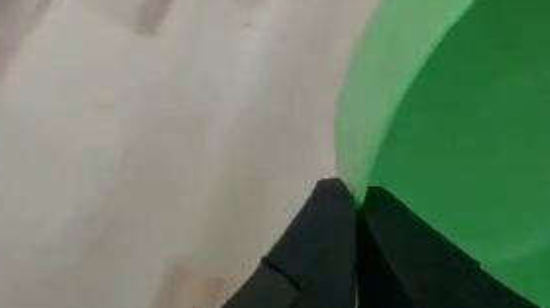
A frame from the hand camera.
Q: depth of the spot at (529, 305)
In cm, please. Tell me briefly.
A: Somewhere near 6.6 centimetres.
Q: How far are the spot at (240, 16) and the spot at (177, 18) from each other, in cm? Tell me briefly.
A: 3.0 centimetres
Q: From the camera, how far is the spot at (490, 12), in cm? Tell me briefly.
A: 14.5 centimetres from the camera.
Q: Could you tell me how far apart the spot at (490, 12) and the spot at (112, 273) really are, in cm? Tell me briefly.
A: Approximately 17.5 centimetres.
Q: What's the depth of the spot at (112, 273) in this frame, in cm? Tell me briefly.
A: 25.3 centimetres, roughly.
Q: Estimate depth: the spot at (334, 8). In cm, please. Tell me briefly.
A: 31.5 centimetres, roughly.
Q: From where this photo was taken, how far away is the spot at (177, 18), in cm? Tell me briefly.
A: Estimated at 28.1 centimetres.
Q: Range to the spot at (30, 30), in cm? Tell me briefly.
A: Estimated at 25.6 centimetres.
